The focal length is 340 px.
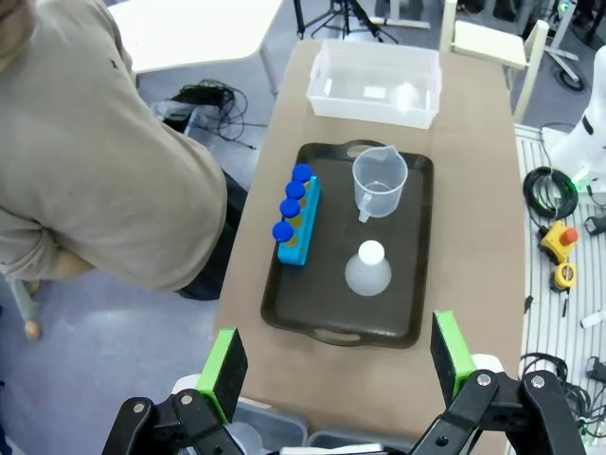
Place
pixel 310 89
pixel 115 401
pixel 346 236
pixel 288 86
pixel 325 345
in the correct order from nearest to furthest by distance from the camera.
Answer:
1. pixel 325 345
2. pixel 346 236
3. pixel 310 89
4. pixel 288 86
5. pixel 115 401

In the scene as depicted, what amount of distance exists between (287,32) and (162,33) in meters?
1.412

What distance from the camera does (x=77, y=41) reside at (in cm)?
36.6

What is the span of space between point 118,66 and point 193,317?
51.92 inches

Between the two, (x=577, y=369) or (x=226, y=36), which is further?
(x=226, y=36)

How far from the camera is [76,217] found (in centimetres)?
46.7

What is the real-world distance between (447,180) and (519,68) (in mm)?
845

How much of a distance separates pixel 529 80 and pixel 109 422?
2.540 m

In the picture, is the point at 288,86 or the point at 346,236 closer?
the point at 346,236

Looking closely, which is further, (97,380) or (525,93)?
(97,380)

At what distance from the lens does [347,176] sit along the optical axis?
71.1cm

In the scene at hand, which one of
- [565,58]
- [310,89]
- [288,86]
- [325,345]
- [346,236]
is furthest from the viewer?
[565,58]

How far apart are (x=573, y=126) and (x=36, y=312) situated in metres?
3.626

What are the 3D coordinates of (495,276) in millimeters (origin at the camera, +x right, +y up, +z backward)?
(371, -84, -600)

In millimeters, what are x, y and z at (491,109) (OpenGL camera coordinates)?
(465, 309, -736)

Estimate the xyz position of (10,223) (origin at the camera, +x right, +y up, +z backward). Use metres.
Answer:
(-0.431, 0.014, -0.369)

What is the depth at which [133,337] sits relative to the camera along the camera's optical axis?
61.60 inches

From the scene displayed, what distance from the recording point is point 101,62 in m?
0.418

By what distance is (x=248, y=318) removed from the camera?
2.094 feet

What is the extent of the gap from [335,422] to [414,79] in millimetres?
795

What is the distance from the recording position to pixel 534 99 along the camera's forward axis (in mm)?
1748

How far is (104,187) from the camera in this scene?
477 millimetres

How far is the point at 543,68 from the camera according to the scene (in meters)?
1.835
